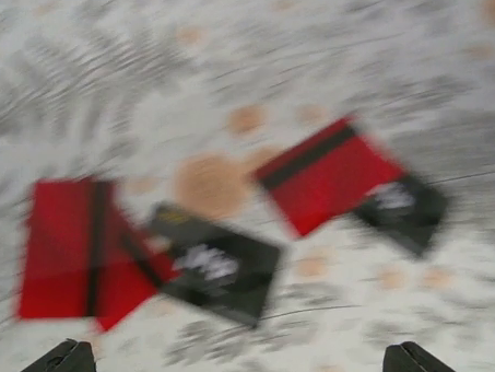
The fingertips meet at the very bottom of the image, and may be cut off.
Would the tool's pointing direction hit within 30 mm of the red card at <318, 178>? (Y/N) N
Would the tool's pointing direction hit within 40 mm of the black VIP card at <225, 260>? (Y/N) N
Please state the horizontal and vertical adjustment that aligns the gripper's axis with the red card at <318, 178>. To center the red card at <318, 178> on the tool axis, the gripper moves 5.0 cm to the right and 4.7 cm down.
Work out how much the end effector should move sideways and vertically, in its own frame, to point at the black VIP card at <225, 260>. It's 0.8 cm to the left and 8.1 cm down in the gripper's frame.
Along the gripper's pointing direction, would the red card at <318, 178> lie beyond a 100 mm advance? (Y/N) Y
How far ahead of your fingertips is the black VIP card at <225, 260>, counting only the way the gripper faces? That'd be 16.6 cm.
